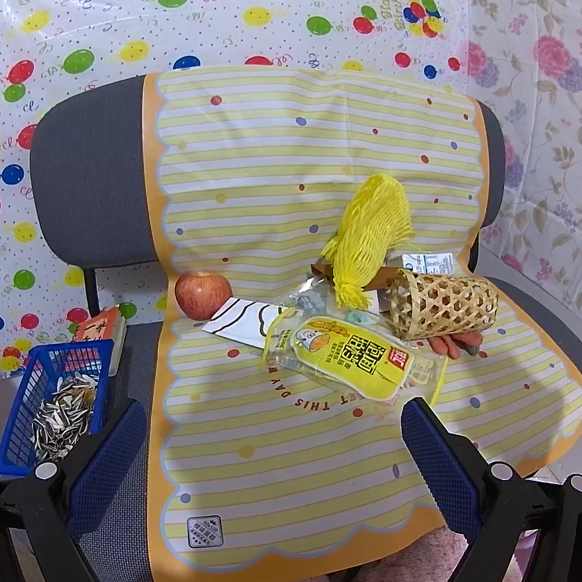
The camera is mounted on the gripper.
Does the red apple have a width below 3 centimetres? no
In image coordinates, is the blue basket seen at (53,361) located right or left of the yellow-striped dotted cloth seen at (276,477)? left
In the wrist camera image, which vertical direction is the blue basket seen at (53,361) from the yellow-striped dotted cloth seen at (276,477)? Reply with down or up. up
